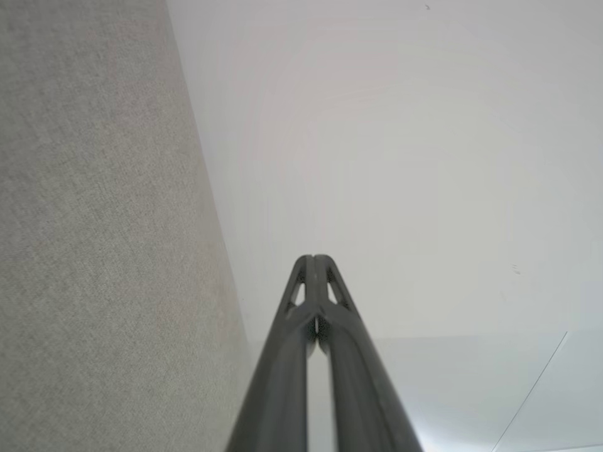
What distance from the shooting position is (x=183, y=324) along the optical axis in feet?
0.97

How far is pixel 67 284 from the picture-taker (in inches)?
6.72

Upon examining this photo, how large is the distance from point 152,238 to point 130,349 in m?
0.08

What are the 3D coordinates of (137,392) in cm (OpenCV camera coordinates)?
(-11.6, 11.8, 22.4)

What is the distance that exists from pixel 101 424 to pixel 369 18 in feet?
1.62

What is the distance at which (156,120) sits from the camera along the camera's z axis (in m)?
0.26

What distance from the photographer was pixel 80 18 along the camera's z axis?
17.9 centimetres

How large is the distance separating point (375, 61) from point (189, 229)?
12.93 inches

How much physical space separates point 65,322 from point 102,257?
0.04m

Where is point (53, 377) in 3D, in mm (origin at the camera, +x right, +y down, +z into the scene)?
(-127, 78, 160)

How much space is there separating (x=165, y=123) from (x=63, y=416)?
8.62 inches

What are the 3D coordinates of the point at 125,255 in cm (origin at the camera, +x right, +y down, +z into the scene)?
(-12.1, 2.1, 21.9)

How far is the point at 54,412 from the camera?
6.28 inches

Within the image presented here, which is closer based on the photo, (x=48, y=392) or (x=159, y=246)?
(x=48, y=392)

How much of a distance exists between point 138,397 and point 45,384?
0.08 m

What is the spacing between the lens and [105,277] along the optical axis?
198mm

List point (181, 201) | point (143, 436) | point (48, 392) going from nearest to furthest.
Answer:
point (48, 392)
point (143, 436)
point (181, 201)

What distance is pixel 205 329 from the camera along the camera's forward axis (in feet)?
1.11

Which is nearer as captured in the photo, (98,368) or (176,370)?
(98,368)

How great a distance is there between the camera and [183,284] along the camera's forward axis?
0.975 ft

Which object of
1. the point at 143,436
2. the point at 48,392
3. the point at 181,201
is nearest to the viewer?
the point at 48,392

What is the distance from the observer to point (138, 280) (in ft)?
0.76

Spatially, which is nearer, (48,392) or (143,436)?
(48,392)
